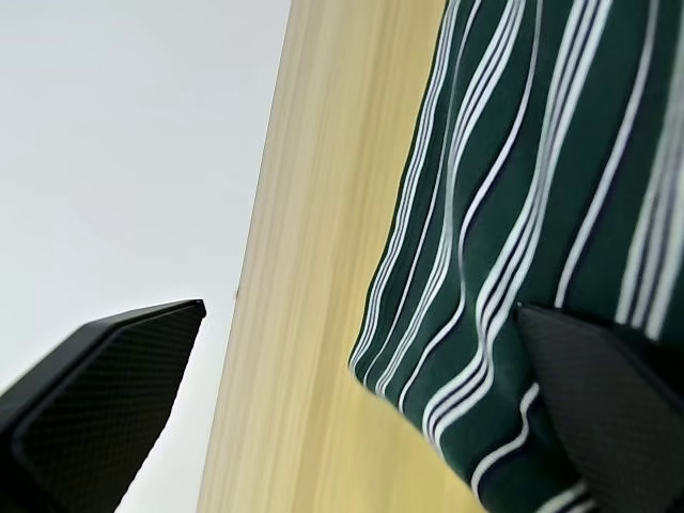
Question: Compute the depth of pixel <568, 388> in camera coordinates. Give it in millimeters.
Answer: About 70mm from the camera.

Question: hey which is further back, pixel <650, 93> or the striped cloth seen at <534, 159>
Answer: The more distant is the striped cloth seen at <534, 159>.

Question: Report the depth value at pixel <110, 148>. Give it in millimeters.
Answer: It's about 494mm away.

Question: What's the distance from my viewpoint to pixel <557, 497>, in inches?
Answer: The depth is 3.3in.

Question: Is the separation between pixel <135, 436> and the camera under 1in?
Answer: No.

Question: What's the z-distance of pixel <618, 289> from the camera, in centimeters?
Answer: Maybe 7.6cm.

